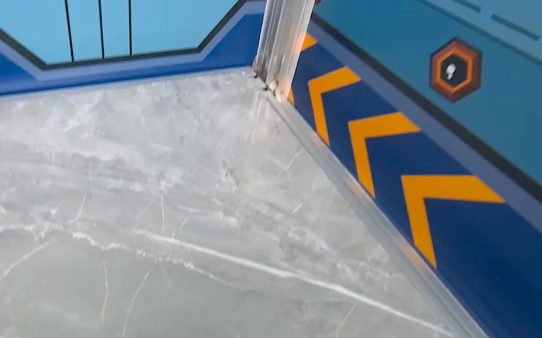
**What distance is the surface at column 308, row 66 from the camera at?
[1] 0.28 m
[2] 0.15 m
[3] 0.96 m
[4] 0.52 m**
[4]

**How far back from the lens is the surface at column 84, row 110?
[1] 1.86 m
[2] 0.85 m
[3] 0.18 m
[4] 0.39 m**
[4]

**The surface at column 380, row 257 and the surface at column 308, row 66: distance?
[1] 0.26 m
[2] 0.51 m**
[1]

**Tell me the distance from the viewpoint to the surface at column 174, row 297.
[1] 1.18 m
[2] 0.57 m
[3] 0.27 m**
[3]

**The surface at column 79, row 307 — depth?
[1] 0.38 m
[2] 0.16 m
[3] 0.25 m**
[3]

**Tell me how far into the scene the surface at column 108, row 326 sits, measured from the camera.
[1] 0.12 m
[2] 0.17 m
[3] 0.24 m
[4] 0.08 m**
[3]

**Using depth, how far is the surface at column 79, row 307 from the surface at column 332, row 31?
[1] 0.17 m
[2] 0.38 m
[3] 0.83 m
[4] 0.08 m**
[2]

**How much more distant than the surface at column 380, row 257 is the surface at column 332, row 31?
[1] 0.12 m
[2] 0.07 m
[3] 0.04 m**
[1]

